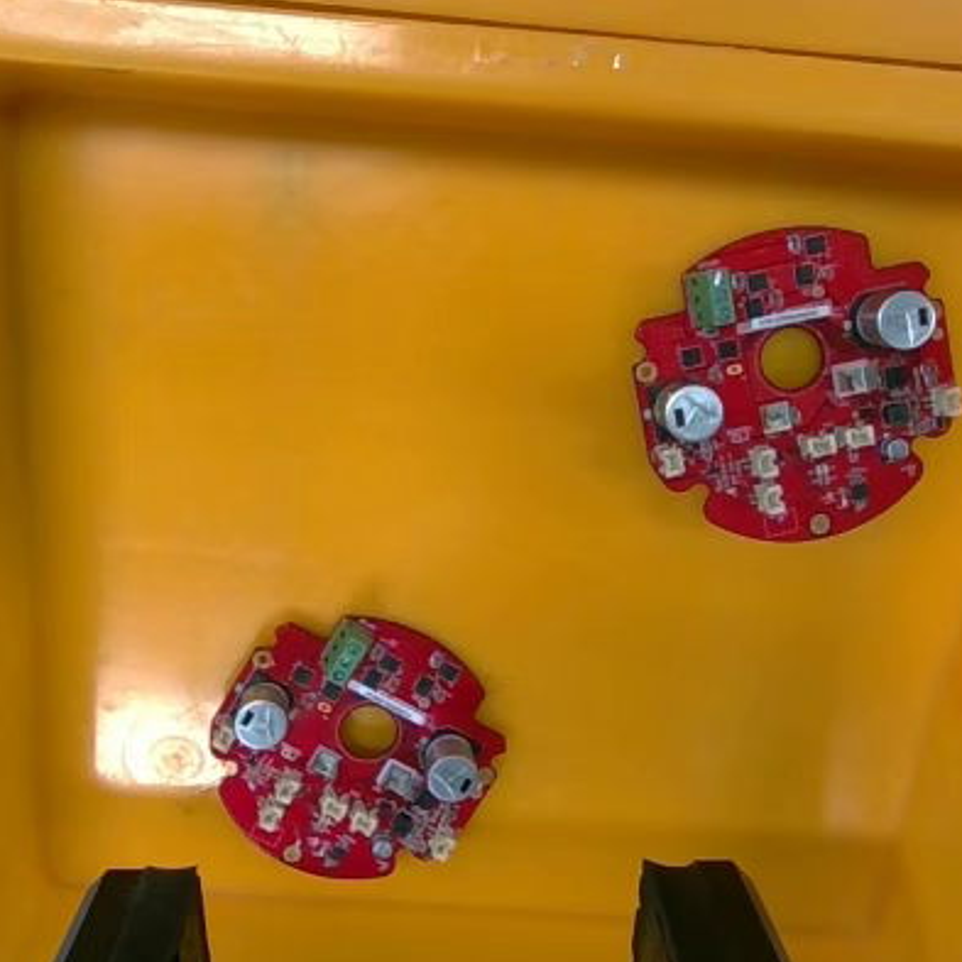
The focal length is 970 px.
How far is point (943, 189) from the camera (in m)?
0.270
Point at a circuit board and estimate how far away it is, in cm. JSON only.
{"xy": [297, 777], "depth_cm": 31.4}
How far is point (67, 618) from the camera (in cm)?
31.1
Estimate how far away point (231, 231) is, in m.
0.273
